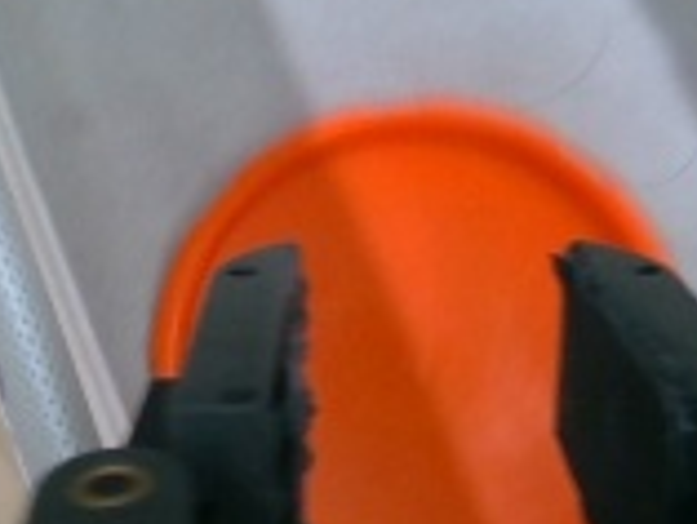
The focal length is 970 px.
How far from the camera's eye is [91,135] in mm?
292

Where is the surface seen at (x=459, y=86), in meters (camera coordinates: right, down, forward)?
(0.036, -0.057, 0.312)

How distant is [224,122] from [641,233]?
0.439ft

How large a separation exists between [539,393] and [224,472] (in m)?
0.223

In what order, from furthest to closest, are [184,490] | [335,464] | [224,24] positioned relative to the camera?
1. [224,24]
2. [335,464]
3. [184,490]

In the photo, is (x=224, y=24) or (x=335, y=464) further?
(x=224, y=24)

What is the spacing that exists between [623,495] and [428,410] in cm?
20.1

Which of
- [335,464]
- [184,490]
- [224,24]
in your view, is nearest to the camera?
[184,490]

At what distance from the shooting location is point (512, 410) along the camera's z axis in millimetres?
284

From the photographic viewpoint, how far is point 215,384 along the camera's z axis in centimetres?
7.8

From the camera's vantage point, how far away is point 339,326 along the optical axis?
0.927ft

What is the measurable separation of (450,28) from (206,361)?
0.252 m

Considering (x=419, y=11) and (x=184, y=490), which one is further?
(x=419, y=11)

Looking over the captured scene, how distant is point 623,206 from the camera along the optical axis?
29.6cm

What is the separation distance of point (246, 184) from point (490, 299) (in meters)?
0.080

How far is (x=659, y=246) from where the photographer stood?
1.016ft

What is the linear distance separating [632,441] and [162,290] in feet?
0.737

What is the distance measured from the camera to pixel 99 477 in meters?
0.071

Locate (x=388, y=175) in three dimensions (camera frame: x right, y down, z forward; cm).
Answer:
(1.2, -2.6, 29.1)

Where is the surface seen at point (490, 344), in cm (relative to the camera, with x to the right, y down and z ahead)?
(4.2, 2.4, 28.7)

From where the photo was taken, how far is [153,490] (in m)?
0.069

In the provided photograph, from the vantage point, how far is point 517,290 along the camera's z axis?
0.952 ft
